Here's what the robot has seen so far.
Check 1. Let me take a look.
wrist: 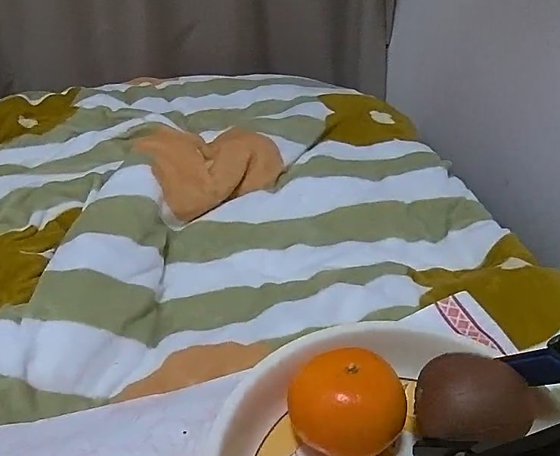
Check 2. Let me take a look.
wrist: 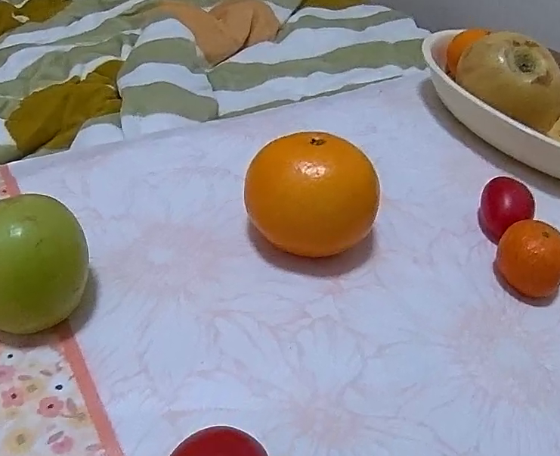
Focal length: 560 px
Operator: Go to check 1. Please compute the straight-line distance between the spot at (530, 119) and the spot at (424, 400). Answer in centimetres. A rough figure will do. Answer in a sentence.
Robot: distance from the spot at (530, 119) to the spot at (424, 400) is roughly 78 cm
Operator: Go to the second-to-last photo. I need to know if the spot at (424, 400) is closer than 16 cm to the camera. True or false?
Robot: False
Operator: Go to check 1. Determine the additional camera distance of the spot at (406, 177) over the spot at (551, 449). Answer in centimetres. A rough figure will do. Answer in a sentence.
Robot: Behind the spot at (551, 449), at a greater camera distance, sits the spot at (406, 177), by 68 cm.
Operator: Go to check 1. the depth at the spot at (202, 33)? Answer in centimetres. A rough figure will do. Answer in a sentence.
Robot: The depth of the spot at (202, 33) is 128 cm.
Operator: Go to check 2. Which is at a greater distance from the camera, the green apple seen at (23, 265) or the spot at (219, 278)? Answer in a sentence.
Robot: For the green apple seen at (23, 265) versus the spot at (219, 278), the deeper object is the spot at (219, 278).
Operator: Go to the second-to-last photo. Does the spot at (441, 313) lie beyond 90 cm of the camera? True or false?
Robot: False
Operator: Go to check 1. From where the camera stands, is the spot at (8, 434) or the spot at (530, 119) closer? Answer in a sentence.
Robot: The spot at (8, 434) and the spot at (530, 119) differ in depth, and the closer of them is the spot at (8, 434).
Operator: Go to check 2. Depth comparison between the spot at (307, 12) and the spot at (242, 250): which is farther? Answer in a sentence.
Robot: Of the spot at (307, 12) and the spot at (242, 250), the one with the larger depth is the spot at (307, 12).
